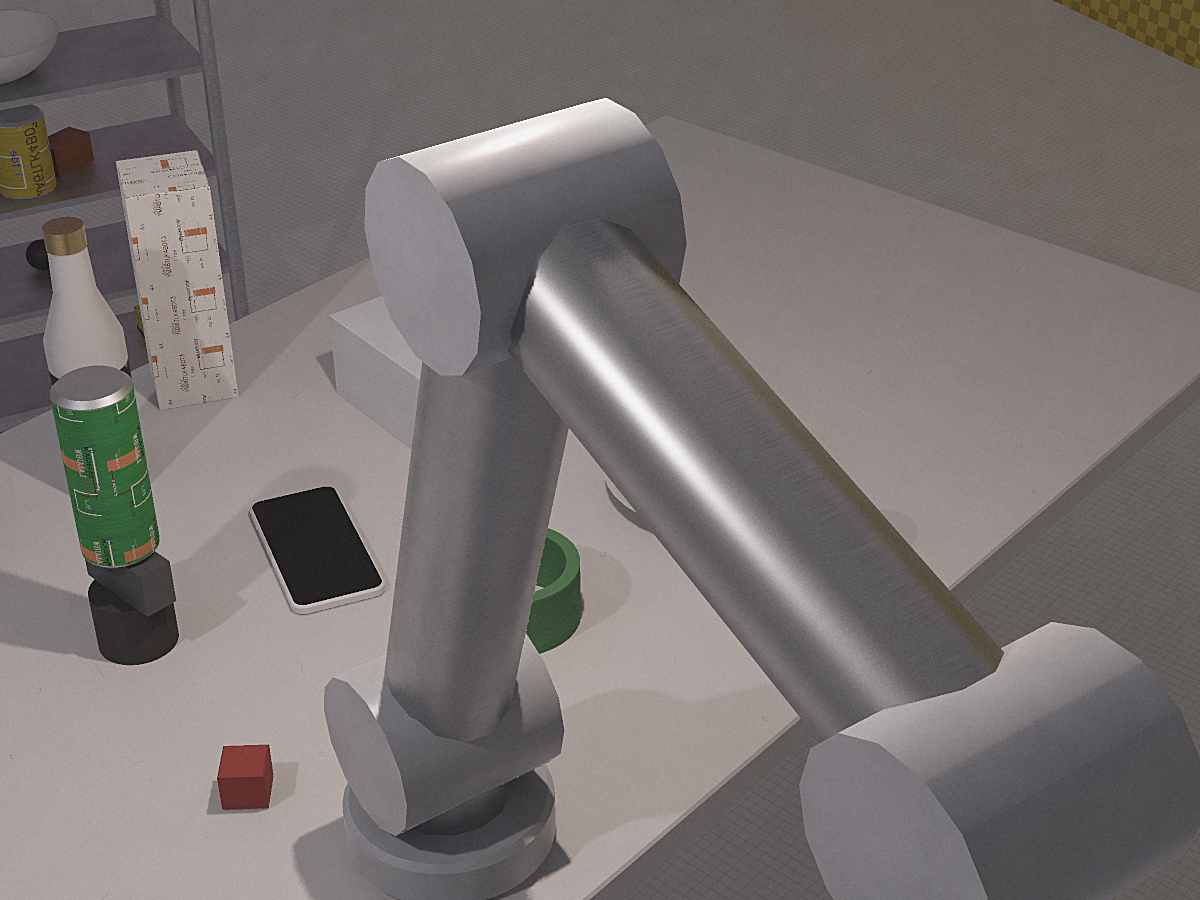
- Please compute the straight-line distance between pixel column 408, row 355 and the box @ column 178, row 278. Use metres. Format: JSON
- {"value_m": 0.20}
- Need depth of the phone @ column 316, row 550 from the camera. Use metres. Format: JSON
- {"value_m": 1.41}
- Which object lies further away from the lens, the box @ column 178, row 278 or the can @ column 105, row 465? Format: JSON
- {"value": "box"}
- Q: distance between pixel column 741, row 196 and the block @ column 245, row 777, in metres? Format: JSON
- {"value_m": 0.96}
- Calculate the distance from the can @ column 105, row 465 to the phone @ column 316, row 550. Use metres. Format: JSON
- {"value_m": 0.23}
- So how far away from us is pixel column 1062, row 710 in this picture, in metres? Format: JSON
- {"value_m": 0.66}
